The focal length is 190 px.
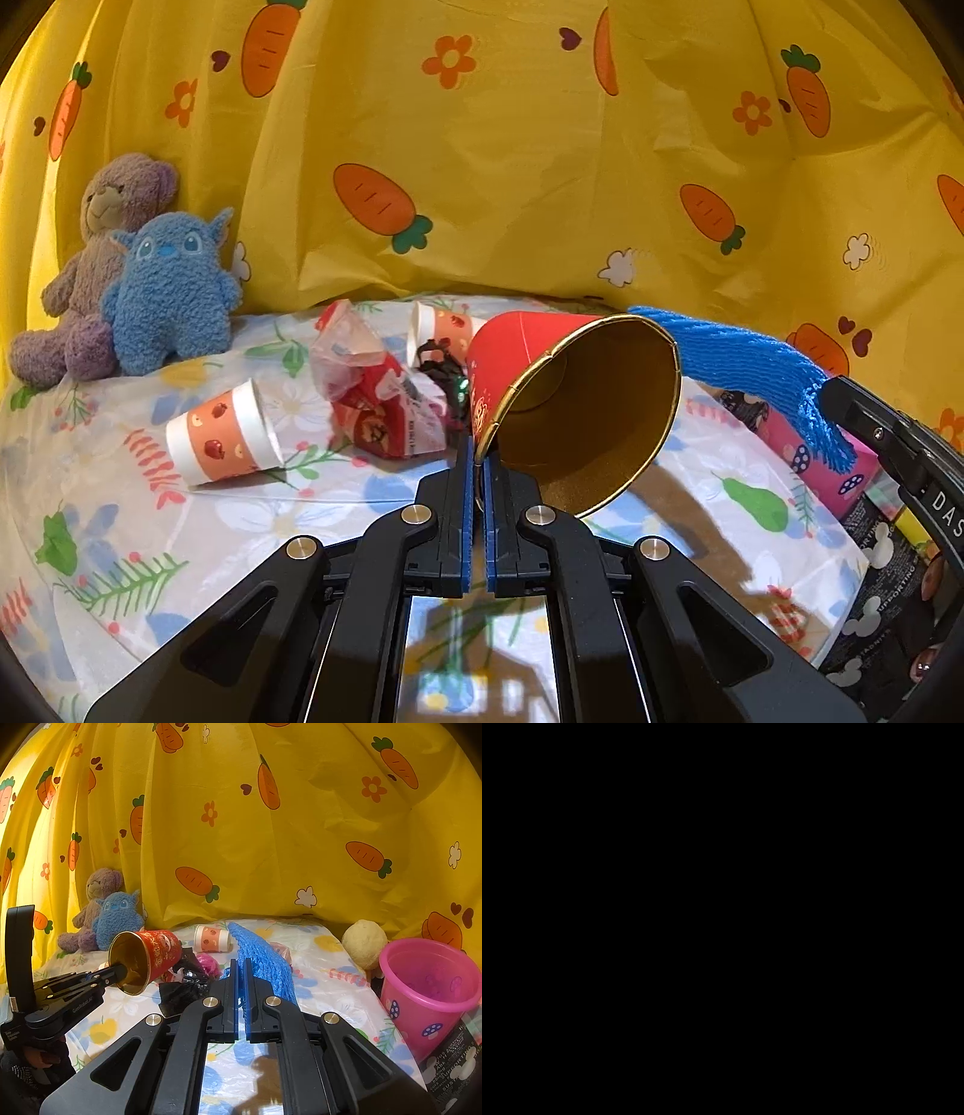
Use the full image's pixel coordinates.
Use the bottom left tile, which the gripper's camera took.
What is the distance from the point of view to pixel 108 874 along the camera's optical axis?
2.012ft

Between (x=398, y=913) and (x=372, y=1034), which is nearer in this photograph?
(x=372, y=1034)

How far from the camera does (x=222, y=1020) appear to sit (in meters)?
0.071

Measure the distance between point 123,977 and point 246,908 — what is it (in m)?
0.431

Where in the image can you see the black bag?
[452,1066]

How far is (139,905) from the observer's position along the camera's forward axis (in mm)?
600

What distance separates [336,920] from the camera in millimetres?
513

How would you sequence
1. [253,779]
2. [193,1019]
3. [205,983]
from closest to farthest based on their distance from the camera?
[193,1019] < [205,983] < [253,779]

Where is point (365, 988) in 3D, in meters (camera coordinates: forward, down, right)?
(0.269, 0.125, 0.232)

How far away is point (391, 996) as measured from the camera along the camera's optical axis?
198 mm

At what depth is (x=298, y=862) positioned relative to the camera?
1.457ft

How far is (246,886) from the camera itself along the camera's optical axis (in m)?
0.523

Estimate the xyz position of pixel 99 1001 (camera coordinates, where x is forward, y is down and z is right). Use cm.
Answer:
(11.9, 7.2, -12.4)

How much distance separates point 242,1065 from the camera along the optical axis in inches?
7.26

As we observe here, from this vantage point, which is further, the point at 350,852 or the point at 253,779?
the point at 350,852

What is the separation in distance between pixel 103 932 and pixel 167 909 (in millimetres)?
241

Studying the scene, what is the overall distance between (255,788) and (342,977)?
0.464 meters

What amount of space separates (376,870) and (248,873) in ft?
1.328
